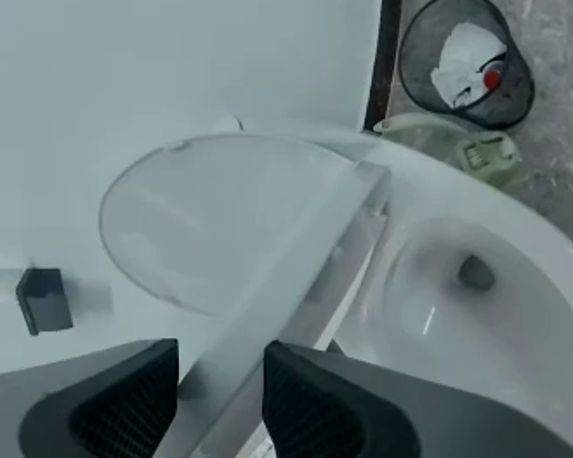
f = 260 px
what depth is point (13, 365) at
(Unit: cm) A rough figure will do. 57 centimeters.
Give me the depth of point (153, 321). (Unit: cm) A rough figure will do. 77 centimeters.
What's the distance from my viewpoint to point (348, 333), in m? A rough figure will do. 0.44 meters.
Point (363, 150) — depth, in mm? 418 millimeters.
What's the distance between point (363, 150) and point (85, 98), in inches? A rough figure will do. 23 inches.
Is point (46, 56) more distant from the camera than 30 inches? No.
